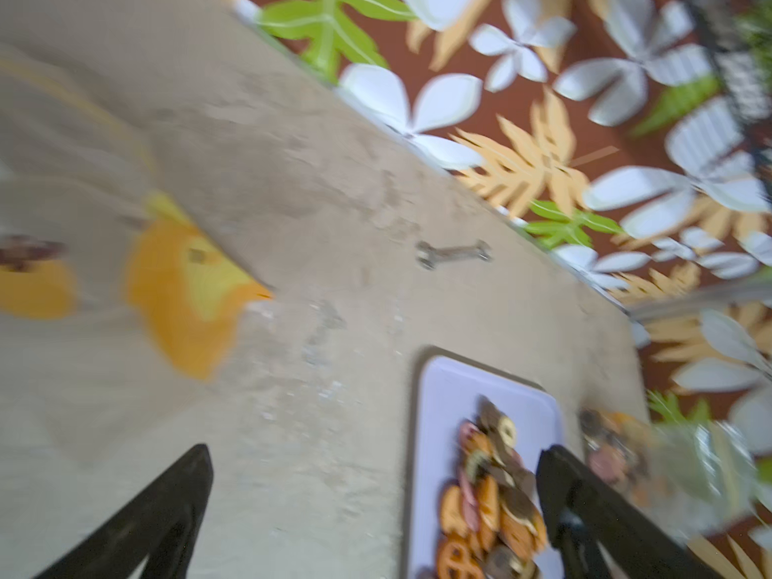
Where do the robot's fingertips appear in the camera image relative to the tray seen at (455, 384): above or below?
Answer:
below
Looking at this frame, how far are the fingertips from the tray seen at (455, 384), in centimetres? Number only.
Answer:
30.4
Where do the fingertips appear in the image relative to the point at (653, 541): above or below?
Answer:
above
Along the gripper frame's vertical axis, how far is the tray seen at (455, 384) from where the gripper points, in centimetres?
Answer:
18.5 down
